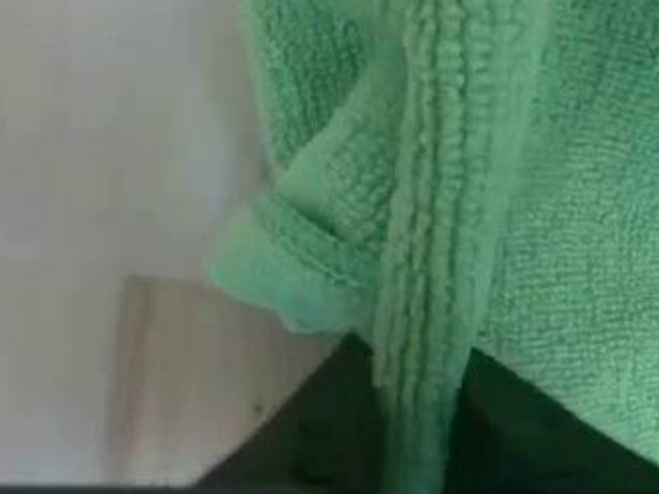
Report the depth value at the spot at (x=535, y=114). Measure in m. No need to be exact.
0.12 meters
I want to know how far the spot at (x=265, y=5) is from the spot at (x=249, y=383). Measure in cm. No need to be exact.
7 centimeters
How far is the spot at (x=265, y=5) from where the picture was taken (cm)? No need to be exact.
11 centimeters
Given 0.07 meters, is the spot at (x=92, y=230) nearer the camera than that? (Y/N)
N
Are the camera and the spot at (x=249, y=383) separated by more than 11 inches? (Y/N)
N
